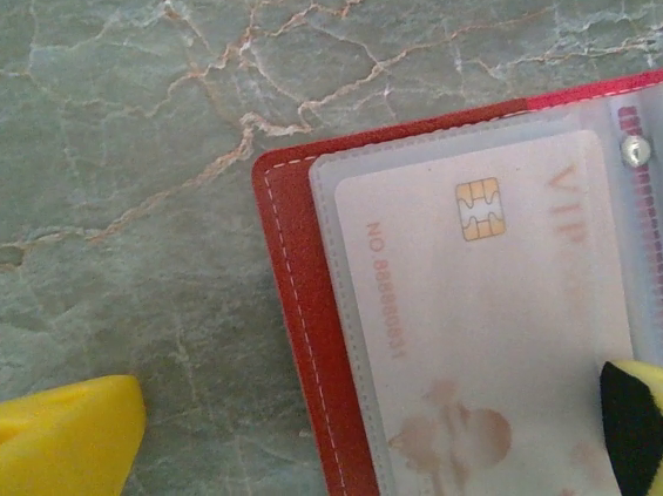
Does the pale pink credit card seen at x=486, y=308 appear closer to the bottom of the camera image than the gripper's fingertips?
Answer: No
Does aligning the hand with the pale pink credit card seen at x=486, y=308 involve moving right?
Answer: Yes
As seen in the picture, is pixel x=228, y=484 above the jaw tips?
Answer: No
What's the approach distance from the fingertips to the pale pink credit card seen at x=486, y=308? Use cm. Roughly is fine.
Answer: 1
